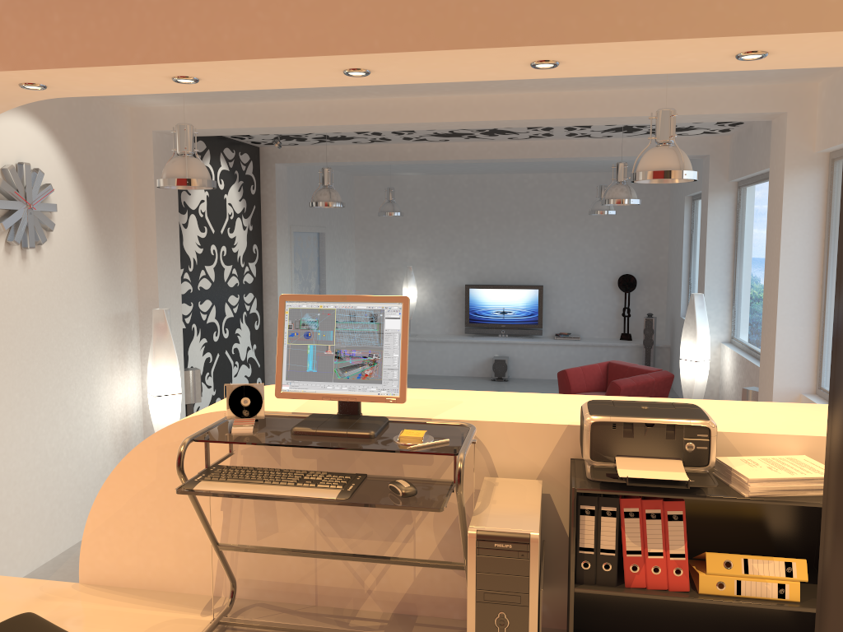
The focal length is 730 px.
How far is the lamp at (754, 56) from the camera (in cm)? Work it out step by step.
Edges: (735, 55), (768, 55)
Real size ≈ 11.1 cm
Apparent size = 768 - 735 = 33 px
Distance from the camera = focal length * real size / apparent size = 730 * 11.1 / 33 = 245.5 cm
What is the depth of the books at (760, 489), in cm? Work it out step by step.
Edges: (714, 475), (823, 493)
Real size ≈ 33.8 cm
Apparent size = sqrt((823 - 714)^2 + (493 - 475)^2) = 110 px
Distance from the camera = focal length * real size / apparent size = 730 * 33.8 / 110 = 224.3 cm
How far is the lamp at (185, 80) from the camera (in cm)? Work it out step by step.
Edges: (172, 79), (199, 79)
Real size ≈ 10.6 cm
Apparent size = 199 - 172 = 27 px
Distance from the camera = focal length * real size / apparent size = 730 * 10.6 / 27 = 286.6 cm
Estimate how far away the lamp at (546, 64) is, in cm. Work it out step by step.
Edges: (530, 64), (558, 64)
Real size ≈ 10.1 cm
Apparent size = 558 - 530 = 28 px
Distance from the camera = focal length * real size / apparent size = 730 * 10.1 / 28 = 263.3 cm
